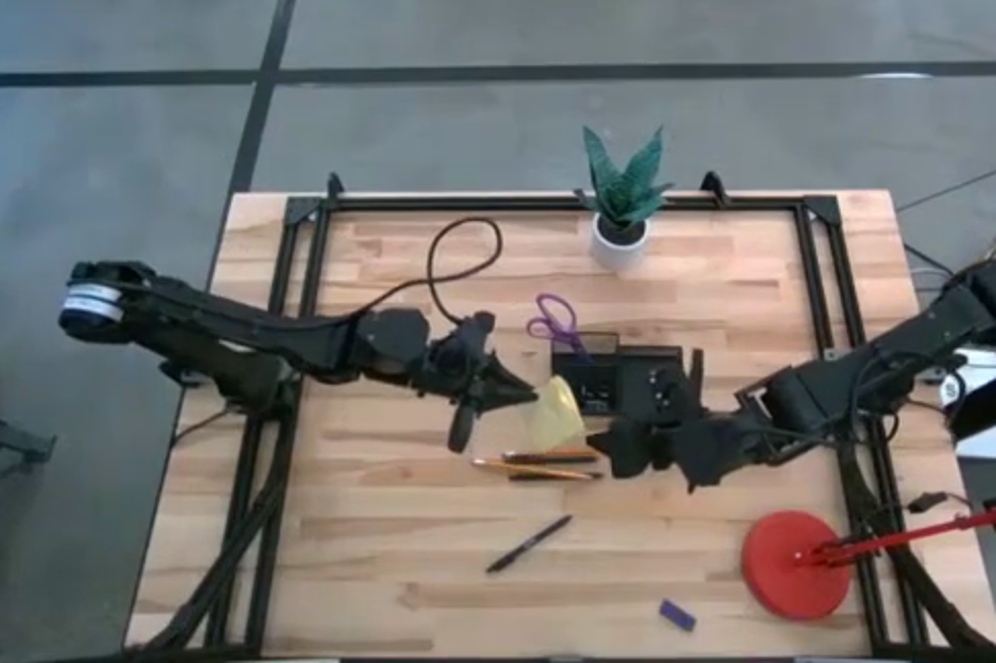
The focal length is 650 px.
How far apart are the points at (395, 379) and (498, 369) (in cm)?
12.3
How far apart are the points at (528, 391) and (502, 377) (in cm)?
3.8
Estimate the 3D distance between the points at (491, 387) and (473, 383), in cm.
2.3
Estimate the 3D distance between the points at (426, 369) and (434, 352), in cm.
2.6
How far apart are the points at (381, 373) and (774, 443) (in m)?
0.44
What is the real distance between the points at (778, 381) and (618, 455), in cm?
17.7
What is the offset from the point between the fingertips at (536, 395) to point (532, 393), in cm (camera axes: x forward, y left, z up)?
-0.8, 0.5, 0.4
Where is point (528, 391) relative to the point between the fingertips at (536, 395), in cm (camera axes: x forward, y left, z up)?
-0.9, 1.0, 0.6
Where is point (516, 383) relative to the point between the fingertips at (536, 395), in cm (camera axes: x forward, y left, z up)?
-1.0, 2.5, 1.7
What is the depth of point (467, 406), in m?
0.75
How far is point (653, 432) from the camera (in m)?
0.72
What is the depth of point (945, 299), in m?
0.64
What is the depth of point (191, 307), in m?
0.69
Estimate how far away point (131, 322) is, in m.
0.68
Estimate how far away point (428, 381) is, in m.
0.78
